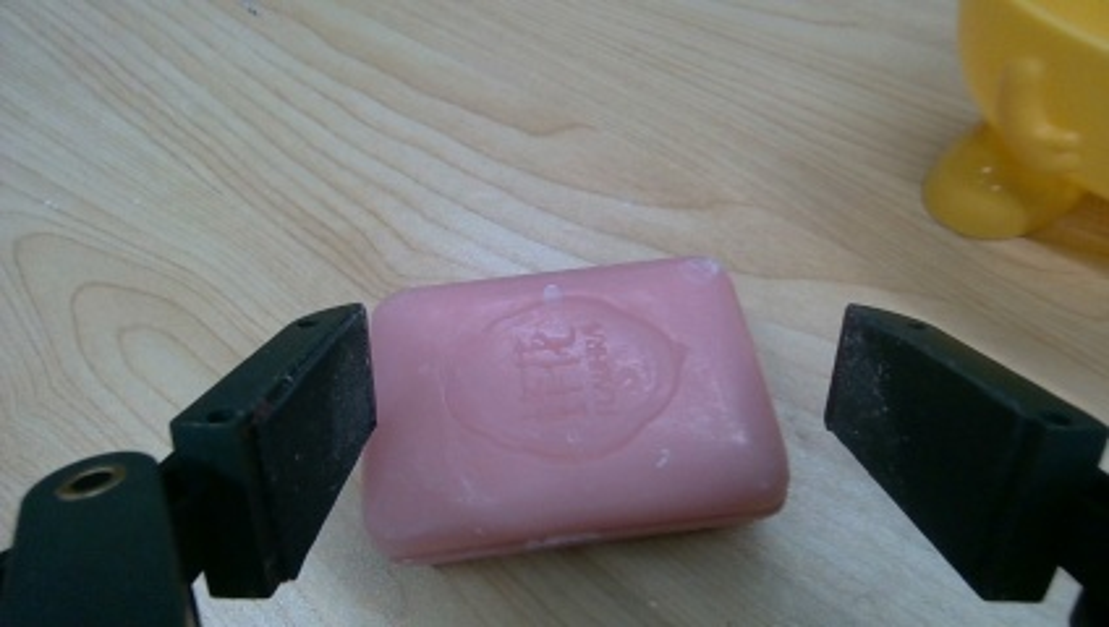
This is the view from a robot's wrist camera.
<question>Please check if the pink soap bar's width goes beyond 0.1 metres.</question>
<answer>no</answer>
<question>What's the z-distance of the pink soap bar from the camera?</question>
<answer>roughly 0.102 metres</answer>
